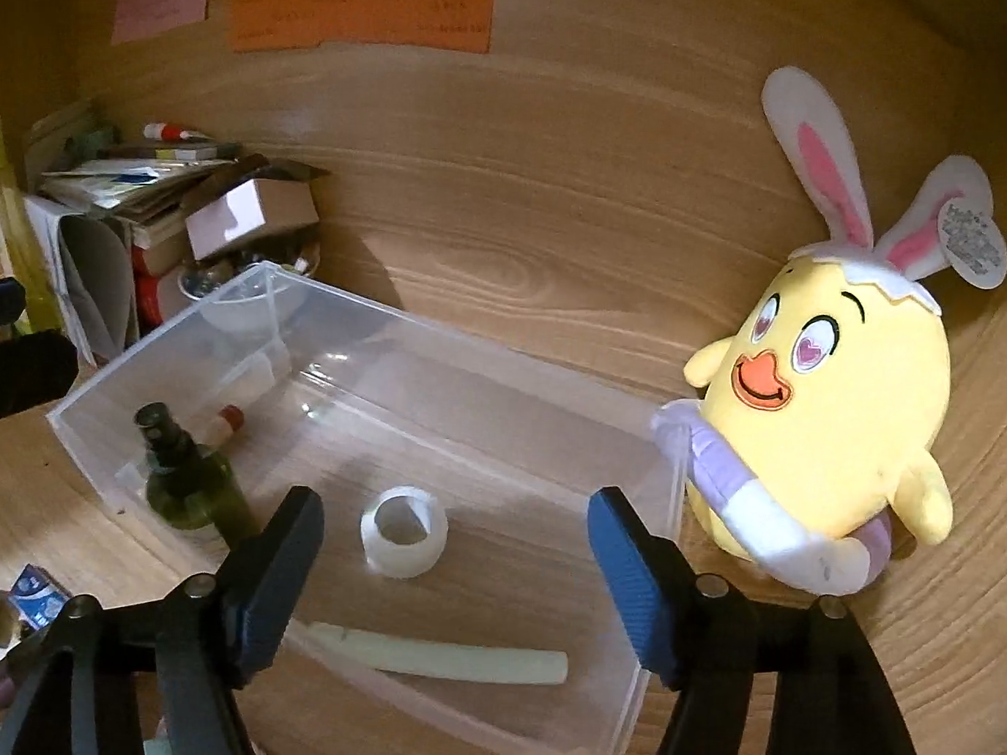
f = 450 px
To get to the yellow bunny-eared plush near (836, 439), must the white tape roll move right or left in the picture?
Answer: Right
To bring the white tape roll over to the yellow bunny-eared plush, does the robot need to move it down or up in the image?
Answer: Up
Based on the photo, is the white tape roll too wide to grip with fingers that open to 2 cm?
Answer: Yep
